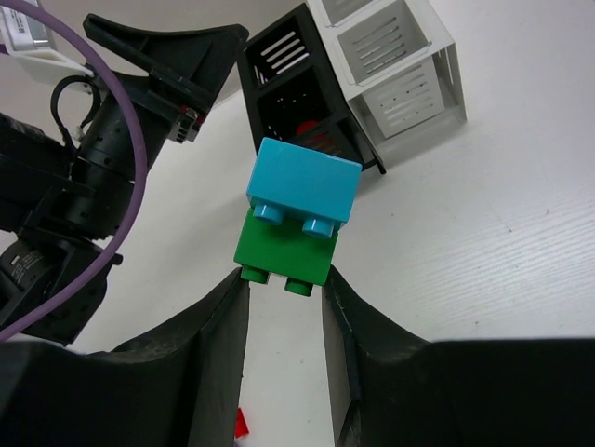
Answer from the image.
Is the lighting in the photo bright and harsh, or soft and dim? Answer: Soft and dim
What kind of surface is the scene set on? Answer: A plain, light-coloured flat surface
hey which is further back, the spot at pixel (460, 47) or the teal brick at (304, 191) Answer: The spot at pixel (460, 47) is deeper.
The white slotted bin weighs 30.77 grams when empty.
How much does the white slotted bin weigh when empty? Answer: 30.77 grams
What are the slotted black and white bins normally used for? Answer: They are used for holding and sorting small items.
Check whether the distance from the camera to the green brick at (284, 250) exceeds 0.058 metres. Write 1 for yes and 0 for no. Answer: 1
